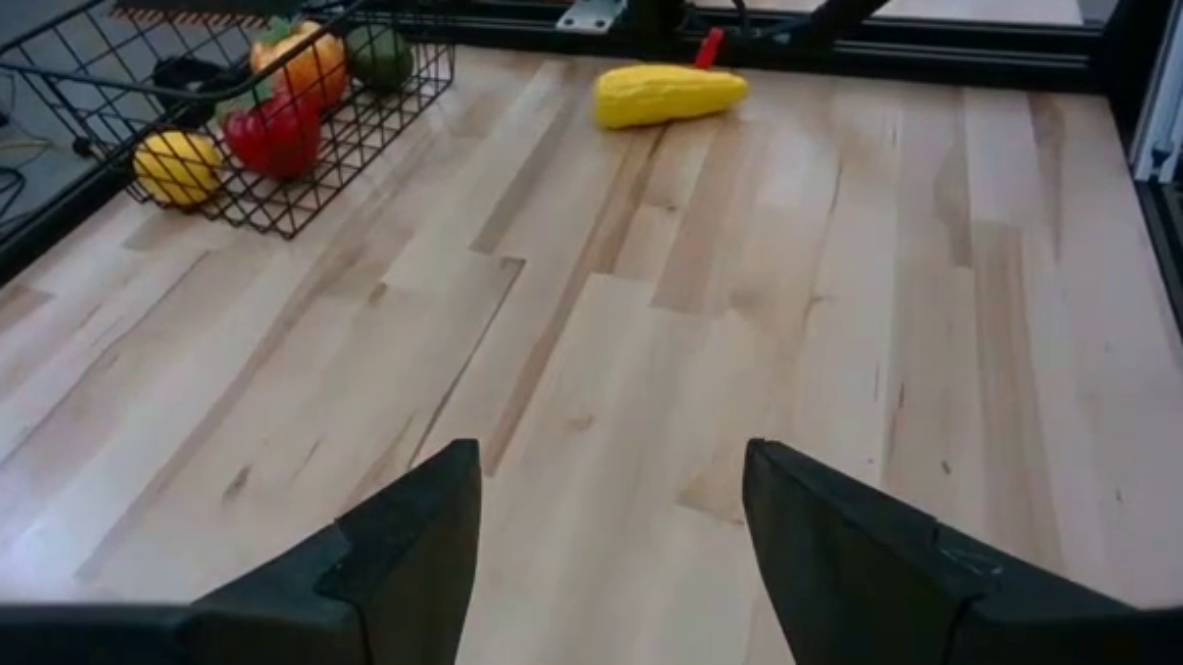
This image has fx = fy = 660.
To grab the yellow corn cob from the side while staying clear of the red pepper near (270, 131), approach from its right or left side, camera's view? Right.
Is pulling the yellow corn cob to the left in the photo a way to move it away from the red pepper near (270, 131)? No.
